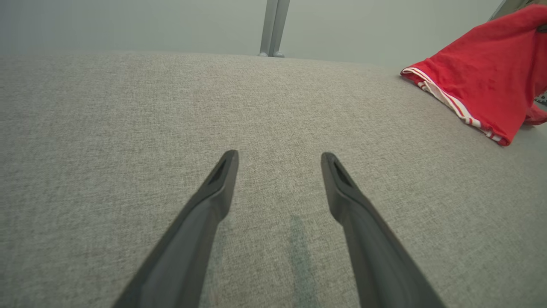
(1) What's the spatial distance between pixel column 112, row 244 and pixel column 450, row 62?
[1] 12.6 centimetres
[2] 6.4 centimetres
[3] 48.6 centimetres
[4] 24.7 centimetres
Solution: [3]
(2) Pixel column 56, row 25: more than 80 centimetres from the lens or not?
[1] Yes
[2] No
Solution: [2]
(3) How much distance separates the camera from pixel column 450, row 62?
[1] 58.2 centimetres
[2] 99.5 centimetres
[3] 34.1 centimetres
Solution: [3]
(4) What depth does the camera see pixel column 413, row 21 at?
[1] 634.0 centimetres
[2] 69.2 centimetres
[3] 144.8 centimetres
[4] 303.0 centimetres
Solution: [2]
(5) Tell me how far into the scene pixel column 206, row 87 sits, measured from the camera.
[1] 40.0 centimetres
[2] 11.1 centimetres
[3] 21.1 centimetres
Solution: [3]
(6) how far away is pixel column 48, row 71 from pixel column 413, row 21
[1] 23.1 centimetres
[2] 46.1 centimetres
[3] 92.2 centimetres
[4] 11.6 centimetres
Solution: [3]
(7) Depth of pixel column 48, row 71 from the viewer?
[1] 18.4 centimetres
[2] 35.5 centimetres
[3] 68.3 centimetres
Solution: [1]
